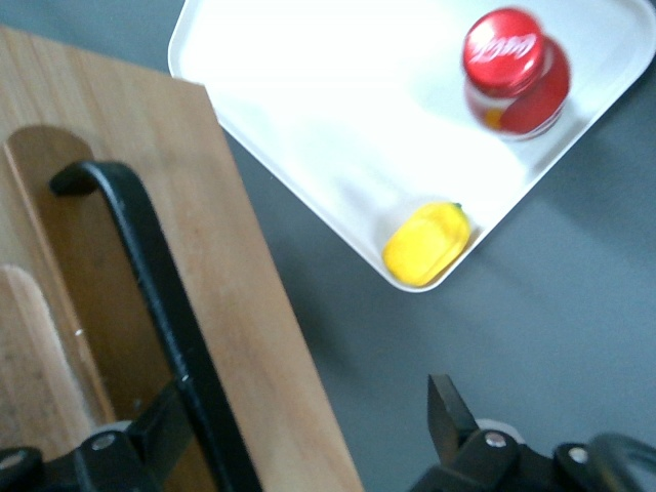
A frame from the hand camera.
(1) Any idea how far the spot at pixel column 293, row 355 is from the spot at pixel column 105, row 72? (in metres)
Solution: About 0.165m
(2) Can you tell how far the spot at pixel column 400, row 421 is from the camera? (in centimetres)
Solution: About 41.2cm
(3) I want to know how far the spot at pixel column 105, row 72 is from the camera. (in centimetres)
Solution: About 17.7cm
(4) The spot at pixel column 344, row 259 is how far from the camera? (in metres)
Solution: About 0.405m
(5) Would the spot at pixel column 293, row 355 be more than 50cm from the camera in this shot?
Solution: No
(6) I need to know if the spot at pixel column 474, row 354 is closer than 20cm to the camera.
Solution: No
